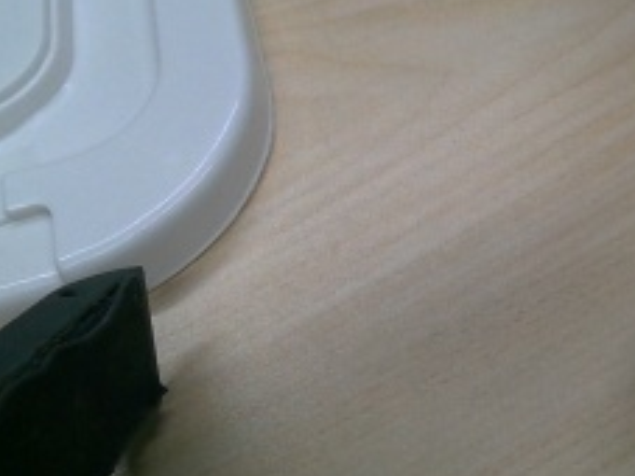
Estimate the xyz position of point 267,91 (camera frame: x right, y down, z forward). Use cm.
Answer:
(-1.0, -2.9, 12.4)

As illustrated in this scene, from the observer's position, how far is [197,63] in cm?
11.8

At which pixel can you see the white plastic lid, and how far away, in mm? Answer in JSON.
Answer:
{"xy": [9, 138], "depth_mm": 122}

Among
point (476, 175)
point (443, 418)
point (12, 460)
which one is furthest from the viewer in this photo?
point (476, 175)

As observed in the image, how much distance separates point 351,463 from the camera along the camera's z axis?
93mm

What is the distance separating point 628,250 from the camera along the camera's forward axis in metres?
0.104

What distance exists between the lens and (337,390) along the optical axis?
98 mm

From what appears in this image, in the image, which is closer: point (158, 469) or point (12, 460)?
point (12, 460)

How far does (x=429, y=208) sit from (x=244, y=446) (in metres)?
0.053

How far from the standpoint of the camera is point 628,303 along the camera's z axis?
0.099 m

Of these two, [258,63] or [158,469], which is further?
[258,63]

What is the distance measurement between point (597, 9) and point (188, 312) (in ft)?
0.358

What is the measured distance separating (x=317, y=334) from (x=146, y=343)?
1.13 inches

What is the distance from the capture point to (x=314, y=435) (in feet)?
0.313

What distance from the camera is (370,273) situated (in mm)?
108

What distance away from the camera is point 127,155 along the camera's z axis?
4.31 inches

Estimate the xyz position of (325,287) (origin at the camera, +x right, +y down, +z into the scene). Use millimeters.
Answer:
(2, 9, 108)

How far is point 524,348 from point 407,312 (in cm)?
2.1
